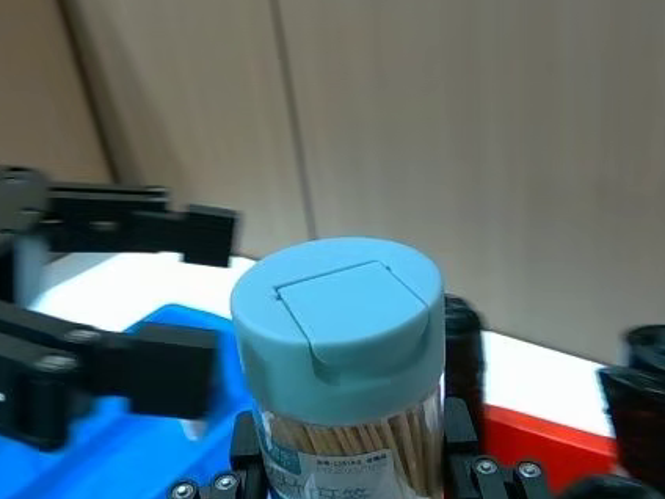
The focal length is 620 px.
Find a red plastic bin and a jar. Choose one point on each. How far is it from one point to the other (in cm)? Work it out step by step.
Red plastic bin: pixel (571, 454), depth ≈ 36.7 cm
Jar: pixel (337, 317), depth ≈ 12.0 cm
Offset in the image plane ≈ 18.1 cm
Depth offset = 36.7 − 12.0 = 24.7 cm
Straight-line distance = √(offset in the image plane² + depth offset²) = √(18.1² + 24.7²) = 30.6 cm
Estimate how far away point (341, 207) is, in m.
0.639
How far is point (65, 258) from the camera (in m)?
0.854
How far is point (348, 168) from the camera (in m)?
0.608
